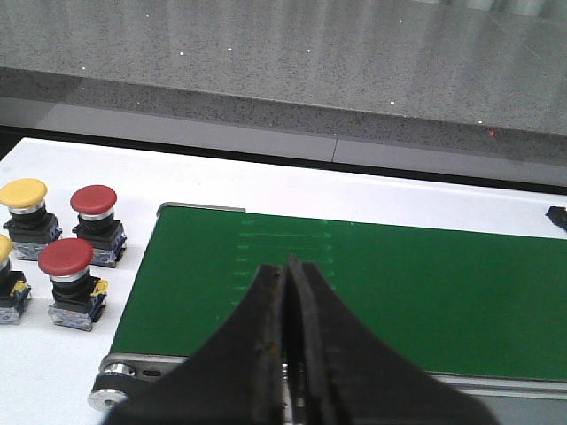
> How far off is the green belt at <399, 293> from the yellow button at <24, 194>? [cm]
32.9 cm
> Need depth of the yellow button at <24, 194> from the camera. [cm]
38.1 cm
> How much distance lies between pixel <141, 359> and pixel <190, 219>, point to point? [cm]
13.7 cm
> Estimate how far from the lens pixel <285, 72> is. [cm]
61.0 cm
